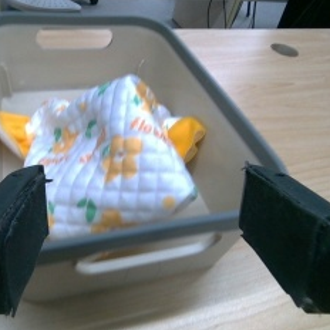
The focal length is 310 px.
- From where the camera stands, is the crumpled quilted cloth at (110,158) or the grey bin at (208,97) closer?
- Going with the crumpled quilted cloth.
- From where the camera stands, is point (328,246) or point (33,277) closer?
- Going with point (328,246).
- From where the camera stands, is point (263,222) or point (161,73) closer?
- Going with point (263,222).
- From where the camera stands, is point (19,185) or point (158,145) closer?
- Going with point (19,185).
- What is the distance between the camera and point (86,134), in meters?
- 0.222 metres or so.
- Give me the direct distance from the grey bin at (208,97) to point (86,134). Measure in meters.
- Somewhere around 0.113 metres.
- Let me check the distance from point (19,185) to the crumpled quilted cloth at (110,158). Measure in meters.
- Around 0.110 metres.
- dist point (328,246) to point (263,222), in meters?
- Roughly 0.021 metres.
